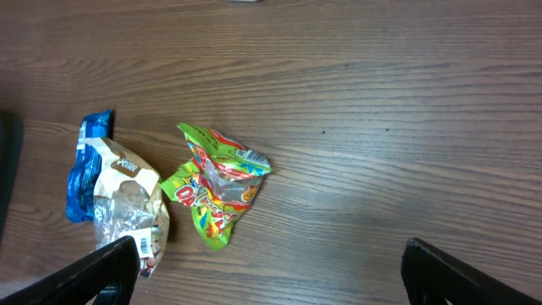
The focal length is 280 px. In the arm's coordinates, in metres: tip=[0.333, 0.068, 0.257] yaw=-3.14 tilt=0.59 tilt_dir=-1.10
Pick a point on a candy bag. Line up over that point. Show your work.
Candy bag: at (221, 183)
Where the gripper would land: (328, 197)
Gap right in the image ~ -0.127 m
Gap up in the image ~ 0.016 m
Image right, in the arm's axes = (cos(yaw), sin(yaw)) = (cos(-3.14), sin(-3.14)) = (-1.000, -0.002)
Image up, in the arm's axes = (-sin(yaw), cos(yaw)) = (0.002, -1.000)
Move = gap right * image right + gap up * image up = -0.127 * (-1.000, -0.002) + 0.016 * (0.002, -1.000) = (0.127, -0.016) m
Goal = tip + move = (0.333, 0.068) + (0.127, -0.016) = (0.460, 0.052) m
Distance to move = sqrt(0.127**2 + (-0.016)**2) = 0.128 m
Already lined up (within 0.02 m)? 0.128 >= 0.02, so no
